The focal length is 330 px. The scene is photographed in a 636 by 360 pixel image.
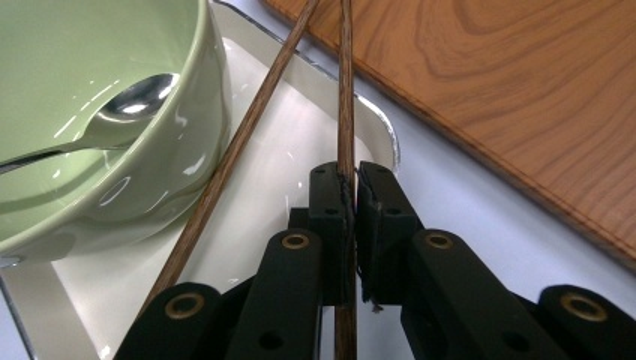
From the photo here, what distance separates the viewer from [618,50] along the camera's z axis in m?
0.14

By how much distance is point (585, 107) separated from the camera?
0.426ft

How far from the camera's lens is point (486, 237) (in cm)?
12.1

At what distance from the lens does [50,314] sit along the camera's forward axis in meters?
0.13

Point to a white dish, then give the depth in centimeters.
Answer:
[285, 150], 14.6 centimeters

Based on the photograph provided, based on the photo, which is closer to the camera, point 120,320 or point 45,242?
point 45,242

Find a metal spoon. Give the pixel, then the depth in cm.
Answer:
[135, 102], 13.2 cm

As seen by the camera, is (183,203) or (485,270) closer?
(485,270)

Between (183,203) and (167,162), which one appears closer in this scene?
(167,162)

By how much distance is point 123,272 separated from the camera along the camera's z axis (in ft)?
0.45

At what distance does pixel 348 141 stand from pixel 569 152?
8.8cm

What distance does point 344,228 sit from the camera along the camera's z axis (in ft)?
0.26

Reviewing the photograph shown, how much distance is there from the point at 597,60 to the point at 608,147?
0.04m

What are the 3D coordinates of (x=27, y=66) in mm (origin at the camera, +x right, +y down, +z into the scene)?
(-122, -48, 136)

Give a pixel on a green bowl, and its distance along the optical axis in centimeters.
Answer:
[81,74], 14.8 centimeters

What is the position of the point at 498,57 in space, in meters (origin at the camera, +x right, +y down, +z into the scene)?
(0.080, -0.055, 0.144)

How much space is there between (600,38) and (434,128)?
82 millimetres

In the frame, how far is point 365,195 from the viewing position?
0.09m

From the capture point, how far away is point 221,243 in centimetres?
13.4

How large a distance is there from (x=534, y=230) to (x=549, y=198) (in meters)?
0.01
